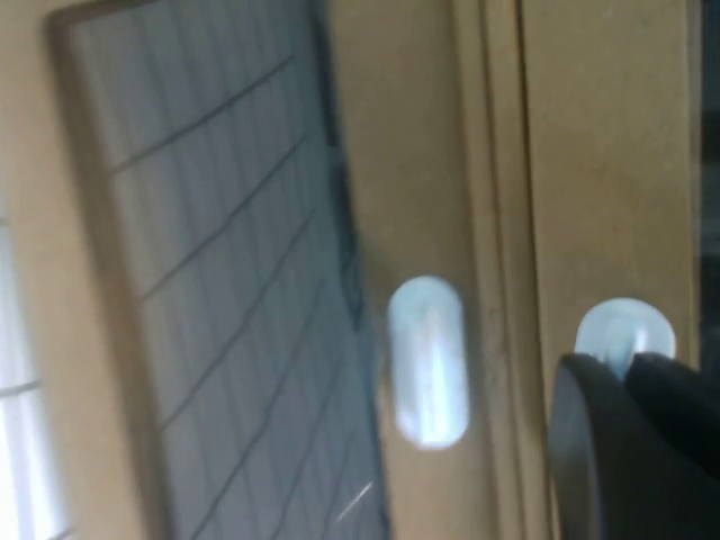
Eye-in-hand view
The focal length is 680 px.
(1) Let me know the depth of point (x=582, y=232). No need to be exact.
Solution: approx. 13 cm
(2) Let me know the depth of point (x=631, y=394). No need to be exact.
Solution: approx. 11 cm
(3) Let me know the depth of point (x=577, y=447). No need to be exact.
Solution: approx. 10 cm
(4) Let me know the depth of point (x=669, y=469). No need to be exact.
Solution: approx. 8 cm
